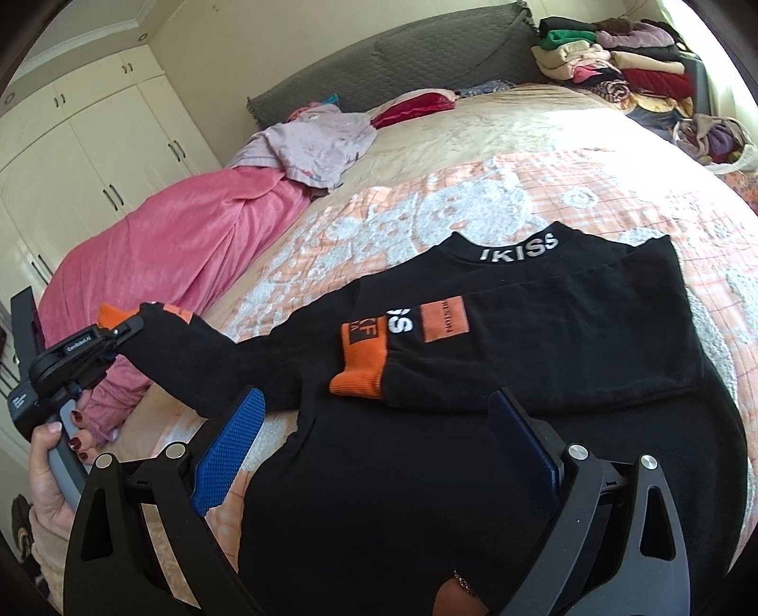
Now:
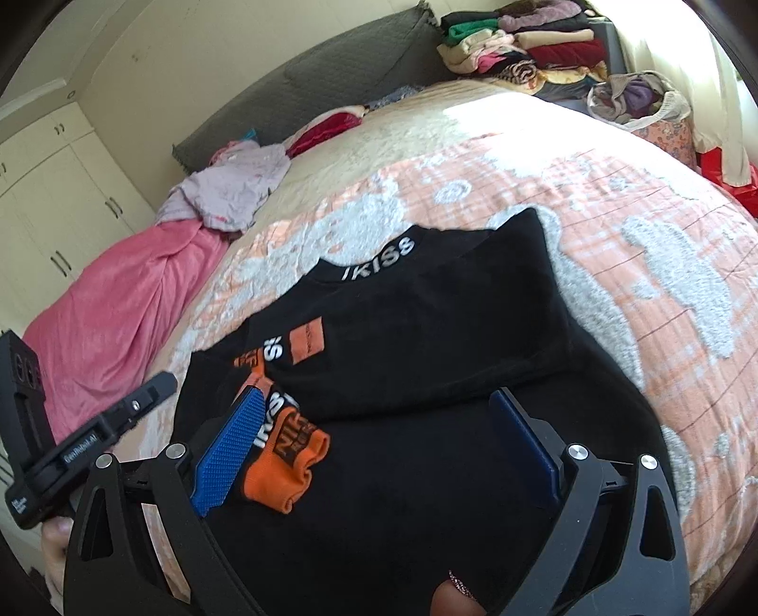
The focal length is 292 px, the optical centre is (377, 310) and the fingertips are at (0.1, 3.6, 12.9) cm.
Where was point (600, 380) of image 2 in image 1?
[717, 405]
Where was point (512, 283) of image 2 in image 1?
[657, 302]
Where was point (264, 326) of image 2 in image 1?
[379, 293]
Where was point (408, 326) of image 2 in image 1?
[566, 325]
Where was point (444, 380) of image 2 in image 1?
[603, 385]
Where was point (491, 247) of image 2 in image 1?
[635, 263]
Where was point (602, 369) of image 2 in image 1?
[721, 395]
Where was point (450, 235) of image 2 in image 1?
[593, 241]
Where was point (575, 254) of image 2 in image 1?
[696, 289]
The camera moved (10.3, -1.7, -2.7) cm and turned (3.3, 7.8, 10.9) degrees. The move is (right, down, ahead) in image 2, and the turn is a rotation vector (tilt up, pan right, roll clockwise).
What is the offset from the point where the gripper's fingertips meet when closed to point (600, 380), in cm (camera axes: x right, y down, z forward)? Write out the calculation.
In image 1: (717, 405)
Lens distortion: too large to triangulate
Depth ~ 14.3 cm
Right of the camera ~ 14.4 cm
Down from the camera ~ 4.5 cm
Offset = (right, down, depth) - fingertips = (14.4, 4.5, 14.3) - (0.1, 3.6, 12.9) = (14.3, 0.9, 1.4) cm
If I closed now, would that point be between the fingertips? no
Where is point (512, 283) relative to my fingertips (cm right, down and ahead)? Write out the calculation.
In image 1: (657, 302)
Lens distortion: too large to triangulate
Depth ~ 22.5 cm
Right of the camera ~ 11.4 cm
Down from the camera ~ -2.3 cm
Offset = (right, down, depth) - fingertips = (11.4, -2.3, 22.5) - (0.1, 3.6, 12.9) = (11.3, -5.9, 9.6) cm
If I closed now, would that point be between the fingertips? no
